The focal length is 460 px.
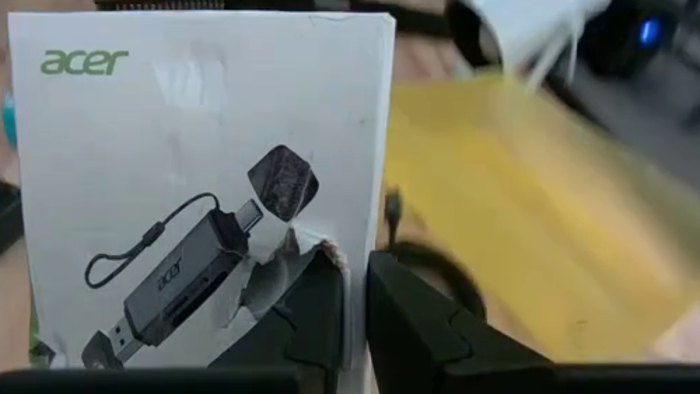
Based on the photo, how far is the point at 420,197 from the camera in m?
0.374

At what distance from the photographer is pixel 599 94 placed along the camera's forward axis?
2933 mm

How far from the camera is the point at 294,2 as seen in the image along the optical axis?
60.6 cm

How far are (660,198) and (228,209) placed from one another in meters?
0.420

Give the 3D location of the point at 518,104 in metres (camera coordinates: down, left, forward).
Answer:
(-0.094, -0.170, 0.475)

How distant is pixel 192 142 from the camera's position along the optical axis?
0.309 feet

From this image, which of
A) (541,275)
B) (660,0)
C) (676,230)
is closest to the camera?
(541,275)

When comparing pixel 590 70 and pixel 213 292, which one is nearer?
pixel 213 292

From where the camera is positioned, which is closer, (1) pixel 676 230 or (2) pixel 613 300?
(2) pixel 613 300

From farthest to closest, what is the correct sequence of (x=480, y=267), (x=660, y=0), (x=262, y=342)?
(x=660, y=0) → (x=480, y=267) → (x=262, y=342)

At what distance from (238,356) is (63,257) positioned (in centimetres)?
6.3

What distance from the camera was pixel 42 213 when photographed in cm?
9.7

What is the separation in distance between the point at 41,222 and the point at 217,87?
0.051 metres

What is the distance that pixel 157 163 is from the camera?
0.095 m

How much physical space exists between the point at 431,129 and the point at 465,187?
2.69 inches

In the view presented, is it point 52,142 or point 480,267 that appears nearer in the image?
point 52,142

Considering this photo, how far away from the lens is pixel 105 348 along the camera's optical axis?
10.0 centimetres

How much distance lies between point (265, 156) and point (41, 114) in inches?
1.97

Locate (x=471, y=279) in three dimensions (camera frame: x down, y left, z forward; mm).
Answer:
(61, -88, 341)

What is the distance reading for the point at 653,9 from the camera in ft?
9.632

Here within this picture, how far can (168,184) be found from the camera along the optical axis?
3.76 inches

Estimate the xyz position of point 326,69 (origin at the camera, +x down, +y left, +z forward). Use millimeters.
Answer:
(-26, 5, 92)
